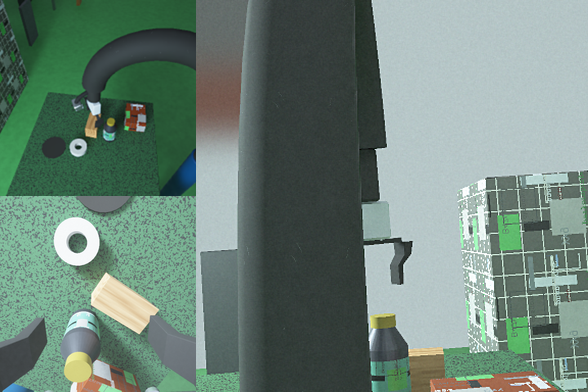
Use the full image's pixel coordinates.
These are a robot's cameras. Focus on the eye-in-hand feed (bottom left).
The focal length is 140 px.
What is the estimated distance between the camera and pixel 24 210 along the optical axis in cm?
21.0

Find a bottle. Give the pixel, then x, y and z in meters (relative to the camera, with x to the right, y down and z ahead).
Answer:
(81, 345), at (-0.021, 0.062, 0.164)

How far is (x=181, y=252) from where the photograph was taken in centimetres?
23.6

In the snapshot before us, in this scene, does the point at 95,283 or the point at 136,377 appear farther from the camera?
the point at 136,377

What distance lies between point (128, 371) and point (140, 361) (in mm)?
35

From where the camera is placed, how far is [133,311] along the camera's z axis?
7.77 inches

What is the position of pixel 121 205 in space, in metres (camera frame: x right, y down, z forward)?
(0.036, -0.137, 0.210)

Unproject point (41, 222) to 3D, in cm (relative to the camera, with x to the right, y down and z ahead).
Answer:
(-8.9, -11.4, 21.6)

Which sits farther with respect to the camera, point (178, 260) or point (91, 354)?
point (178, 260)

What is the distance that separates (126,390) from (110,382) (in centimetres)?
3.5

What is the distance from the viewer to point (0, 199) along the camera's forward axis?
0.674 ft

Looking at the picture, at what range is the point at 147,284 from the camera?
24.9 centimetres

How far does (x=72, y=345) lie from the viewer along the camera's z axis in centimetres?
16.5

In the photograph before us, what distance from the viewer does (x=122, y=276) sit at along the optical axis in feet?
0.80

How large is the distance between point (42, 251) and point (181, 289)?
0.26 meters

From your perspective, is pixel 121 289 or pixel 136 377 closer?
pixel 121 289

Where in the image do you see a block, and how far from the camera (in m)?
[122,304], 0.193 m

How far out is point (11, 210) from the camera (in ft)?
0.69

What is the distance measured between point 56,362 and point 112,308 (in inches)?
7.32
